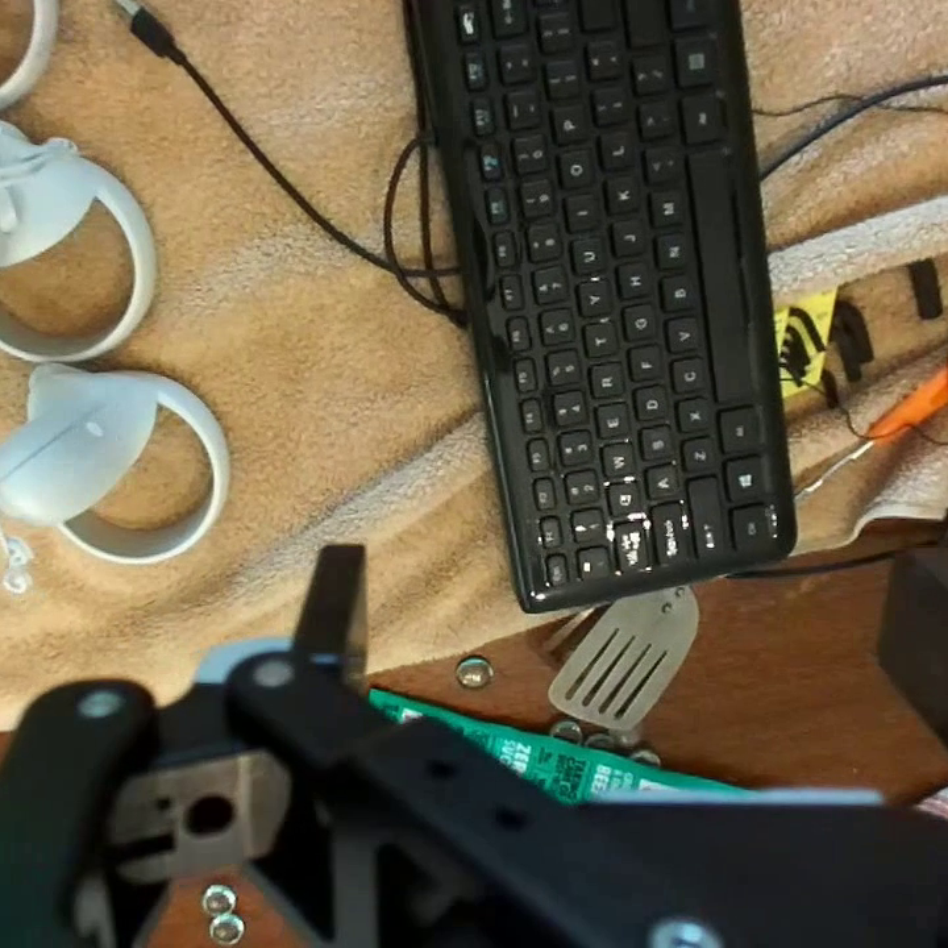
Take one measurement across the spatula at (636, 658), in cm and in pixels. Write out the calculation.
Real size ≈ 5.5 cm
Opposite edges: (591, 626), (671, 682)
Size in pixels = sqrt((671 - 591)^2 + (682 - 626)^2) = 98 px
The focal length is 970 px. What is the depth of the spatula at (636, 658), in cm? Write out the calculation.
Depth = focal length * real size / size in pixels = 970 * 5.5 / 98 = 54.4 cm
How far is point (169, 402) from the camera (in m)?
0.451
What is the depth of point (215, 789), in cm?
11.3
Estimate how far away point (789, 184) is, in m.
0.456
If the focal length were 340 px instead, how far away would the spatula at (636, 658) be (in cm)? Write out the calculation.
Depth = focal length * real size / size in pixels = 340 * 5.5 / 98 = 19.1 cm
